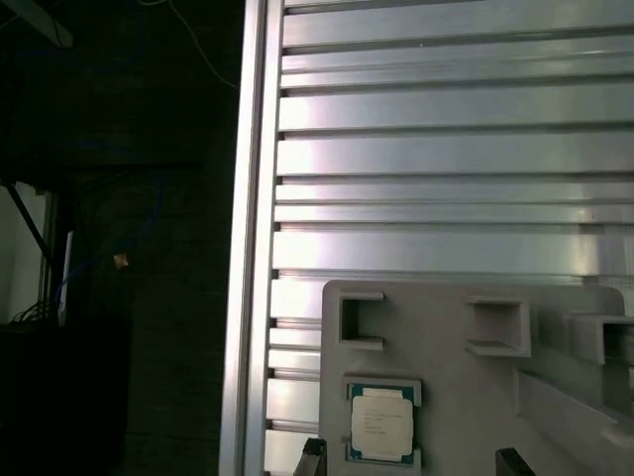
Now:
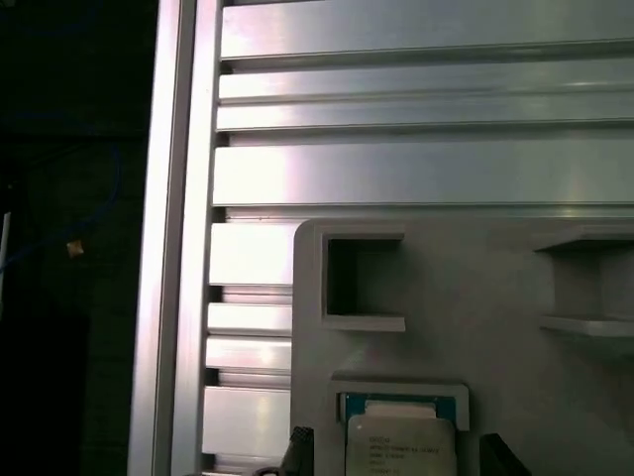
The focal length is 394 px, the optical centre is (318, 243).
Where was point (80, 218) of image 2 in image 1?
[126, 234]
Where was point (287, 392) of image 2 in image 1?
[318, 383]
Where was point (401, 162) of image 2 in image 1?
[389, 242]
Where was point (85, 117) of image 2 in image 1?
[131, 144]
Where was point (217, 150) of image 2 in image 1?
[275, 233]
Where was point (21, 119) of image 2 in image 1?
[75, 146]
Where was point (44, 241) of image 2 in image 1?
[94, 254]
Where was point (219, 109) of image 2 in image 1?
[276, 207]
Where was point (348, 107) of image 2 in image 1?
[356, 207]
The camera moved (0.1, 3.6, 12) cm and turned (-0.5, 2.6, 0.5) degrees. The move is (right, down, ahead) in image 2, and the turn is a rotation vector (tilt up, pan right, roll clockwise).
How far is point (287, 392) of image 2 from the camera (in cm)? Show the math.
Same point in image 1: (318, 383)
Lens distortion: small
With the camera's turn undone = (318, 383) rotated by (0.5, -2.6, -0.5) degrees = (301, 379)
Disparity in x = 301 - 287 = 14 px
Pixels from centre = 301 - 318 = -17 px
Depth = (focal length · move right - pixels from centre · move ahead) / disparity = (394 · 0.1 - (-17) · 12) / 14 = (39.4 - (-204)) / 14 = 243.4 / 14 = 17.4 cm
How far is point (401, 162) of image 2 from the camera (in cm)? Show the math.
Same point in image 1: (389, 242)
Lens distortion: small
With the camera's turn undone = (389, 242) rotated by (0.5, -2.6, -0.5) degrees = (371, 238)
Disparity in y = 238 - 162 = 76 px
Pixels from centre = 238 - 243 = -5 px
Depth = (focal length · move down - pixels from centre · move ahead) / disparity = (394 · 3.6 - (-5) · 12) / 76 = (1418.4 - (-60)) / 76 = 1478.4 / 76 = 19.5 cm
